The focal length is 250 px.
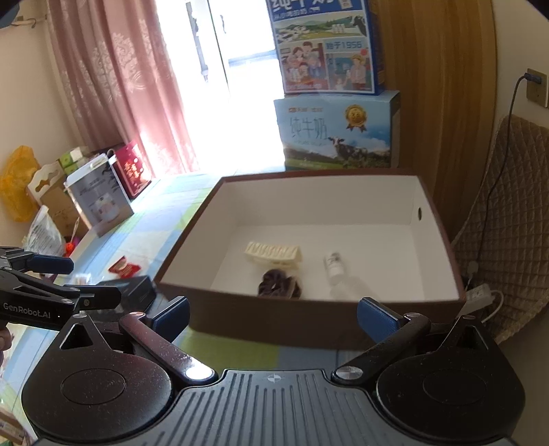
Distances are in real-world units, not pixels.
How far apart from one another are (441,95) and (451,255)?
1.851ft

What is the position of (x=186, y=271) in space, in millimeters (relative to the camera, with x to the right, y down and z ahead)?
(-126, 49, 354)

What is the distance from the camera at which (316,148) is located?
1.869 feet

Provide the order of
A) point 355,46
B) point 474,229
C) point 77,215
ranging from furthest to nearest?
point 77,215 → point 474,229 → point 355,46

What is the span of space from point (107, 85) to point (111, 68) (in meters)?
0.139

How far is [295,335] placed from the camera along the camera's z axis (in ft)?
0.948

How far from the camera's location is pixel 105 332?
71mm

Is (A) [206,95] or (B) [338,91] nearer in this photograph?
(B) [338,91]

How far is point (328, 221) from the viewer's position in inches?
18.70

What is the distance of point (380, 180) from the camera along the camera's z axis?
38.8cm

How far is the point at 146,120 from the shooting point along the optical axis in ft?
4.871

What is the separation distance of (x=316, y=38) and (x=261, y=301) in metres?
0.522

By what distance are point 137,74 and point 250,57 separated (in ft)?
2.532

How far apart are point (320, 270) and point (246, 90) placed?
1.571 meters

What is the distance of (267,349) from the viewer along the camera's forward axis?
1.064 feet

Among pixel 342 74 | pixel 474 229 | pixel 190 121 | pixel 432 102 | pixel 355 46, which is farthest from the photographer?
pixel 190 121

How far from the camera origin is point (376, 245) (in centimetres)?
41.9

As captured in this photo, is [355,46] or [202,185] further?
[202,185]

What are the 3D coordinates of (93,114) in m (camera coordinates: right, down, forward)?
(-1.426, -0.978, 1.486)

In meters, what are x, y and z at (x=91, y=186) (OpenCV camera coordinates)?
(-0.487, -0.135, 0.550)

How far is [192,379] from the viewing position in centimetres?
5.5

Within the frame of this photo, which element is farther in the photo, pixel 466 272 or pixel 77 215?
pixel 77 215

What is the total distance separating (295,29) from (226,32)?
1.287 metres
